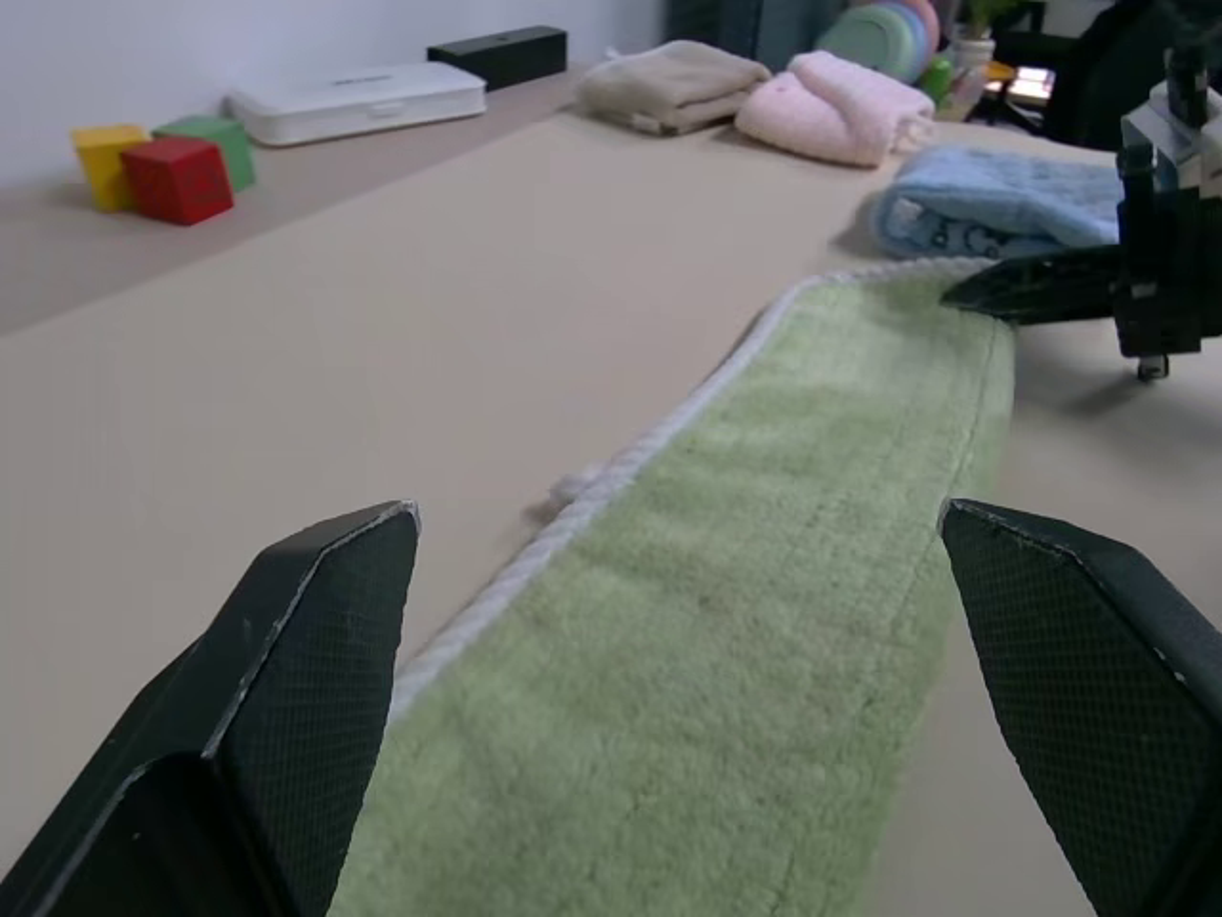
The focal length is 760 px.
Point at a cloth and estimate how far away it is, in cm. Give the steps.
Pixel: (762, 575)
Edge pixels: (524, 551), (935, 672)
Size in pixels = sqrt((935 - 524)^2 + (672 - 551)^2) = 428 px
Actual size ≈ 12.4 cm
Distance from the camera = focal length * actual size / size in pixels = 760 * 12.4 / 428 = 22.0 cm
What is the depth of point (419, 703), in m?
0.193
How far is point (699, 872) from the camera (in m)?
0.162
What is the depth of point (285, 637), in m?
0.064
